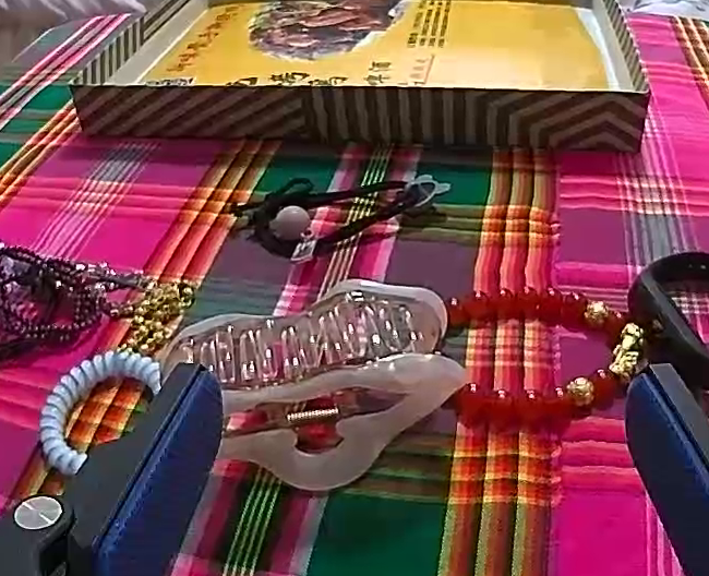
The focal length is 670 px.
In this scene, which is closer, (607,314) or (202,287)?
(607,314)

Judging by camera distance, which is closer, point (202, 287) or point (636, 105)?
point (202, 287)

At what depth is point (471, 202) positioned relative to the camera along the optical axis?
305 millimetres

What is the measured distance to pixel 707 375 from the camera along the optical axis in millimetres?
206

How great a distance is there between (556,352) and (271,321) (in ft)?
0.346

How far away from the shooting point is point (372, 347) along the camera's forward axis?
0.188 meters

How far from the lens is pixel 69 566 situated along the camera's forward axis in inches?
2.89

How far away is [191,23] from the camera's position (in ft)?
1.646

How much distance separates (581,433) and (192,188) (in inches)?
8.78

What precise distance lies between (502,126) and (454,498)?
19.8cm

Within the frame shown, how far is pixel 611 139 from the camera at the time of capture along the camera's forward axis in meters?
0.318

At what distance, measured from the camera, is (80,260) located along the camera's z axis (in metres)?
0.299

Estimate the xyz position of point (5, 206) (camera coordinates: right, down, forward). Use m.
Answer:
(-0.195, -0.039, 0.337)

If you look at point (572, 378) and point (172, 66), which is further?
point (172, 66)

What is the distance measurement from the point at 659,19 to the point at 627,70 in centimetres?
15.0

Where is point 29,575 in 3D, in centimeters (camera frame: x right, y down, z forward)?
(-3.9, 3.5, 6.8)

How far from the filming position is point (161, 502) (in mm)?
91

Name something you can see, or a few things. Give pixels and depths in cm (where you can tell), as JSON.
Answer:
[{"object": "clear hair clip", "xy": [321, 383]}, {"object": "striped tray", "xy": [359, 116], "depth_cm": 33.7}]
